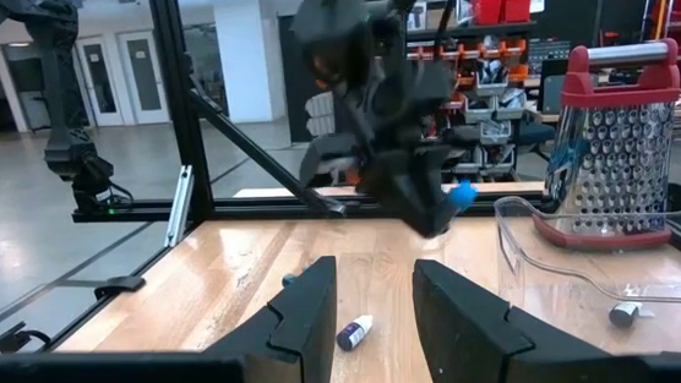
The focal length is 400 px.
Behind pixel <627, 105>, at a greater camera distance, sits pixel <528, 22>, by 151.1 cm.
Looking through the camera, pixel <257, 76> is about 510.3 cm away.
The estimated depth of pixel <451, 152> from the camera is 37.4 cm.
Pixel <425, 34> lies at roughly 209.7 cm from the camera.
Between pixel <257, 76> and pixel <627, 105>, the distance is 501.9 cm.
